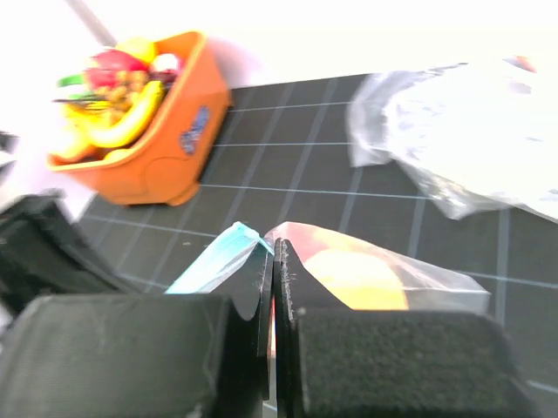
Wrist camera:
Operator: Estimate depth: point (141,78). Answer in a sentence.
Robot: Measured from the camera, point (141,78) is 0.670 m away.
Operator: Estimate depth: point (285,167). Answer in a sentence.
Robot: Measured from the camera, point (285,167) is 0.634 m away.
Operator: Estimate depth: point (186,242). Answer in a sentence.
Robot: Measured from the camera, point (186,242) is 0.628 m away.
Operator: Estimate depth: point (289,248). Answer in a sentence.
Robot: Measured from the camera, point (289,248) is 0.130 m away.
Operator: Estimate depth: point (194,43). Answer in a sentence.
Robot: Measured from the camera, point (194,43) is 0.748 m away.
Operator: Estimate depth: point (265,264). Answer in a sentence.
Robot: Measured from the camera, point (265,264) is 0.109 m away.
